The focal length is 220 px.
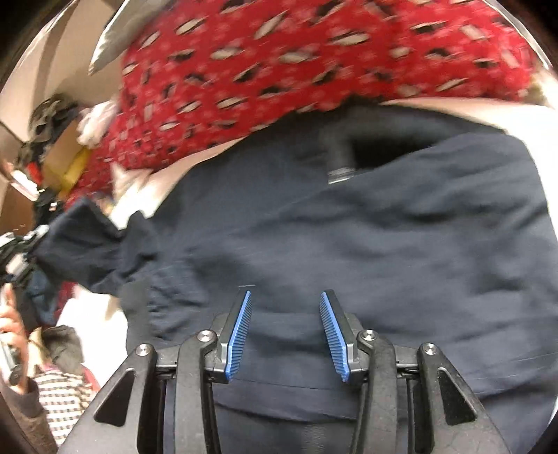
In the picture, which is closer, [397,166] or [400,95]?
[397,166]

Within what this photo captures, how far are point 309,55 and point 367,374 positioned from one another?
13.10 inches

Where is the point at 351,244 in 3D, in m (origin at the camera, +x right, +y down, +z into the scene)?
(0.046, 0.004, 0.134)

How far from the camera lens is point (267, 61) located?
0.739 ft

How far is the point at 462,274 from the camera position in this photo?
3.73 inches

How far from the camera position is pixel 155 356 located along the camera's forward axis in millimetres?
65

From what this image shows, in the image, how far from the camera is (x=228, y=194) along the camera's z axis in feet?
0.77

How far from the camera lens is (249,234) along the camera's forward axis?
0.578ft

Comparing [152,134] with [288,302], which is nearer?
[288,302]

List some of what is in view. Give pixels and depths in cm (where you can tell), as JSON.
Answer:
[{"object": "sleeve", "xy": [87, 251]}, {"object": "dark navy pinstriped jacket", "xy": [384, 251], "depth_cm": 12.3}]

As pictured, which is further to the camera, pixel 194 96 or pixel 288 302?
pixel 194 96

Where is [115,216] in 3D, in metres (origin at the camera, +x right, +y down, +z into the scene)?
(-0.519, -0.069, 0.521)

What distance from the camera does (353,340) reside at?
75 millimetres

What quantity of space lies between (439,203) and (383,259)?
0.05 meters

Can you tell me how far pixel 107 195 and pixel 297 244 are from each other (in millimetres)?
805

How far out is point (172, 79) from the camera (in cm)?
25.0

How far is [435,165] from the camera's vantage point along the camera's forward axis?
11.2cm

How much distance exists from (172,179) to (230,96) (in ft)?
0.74
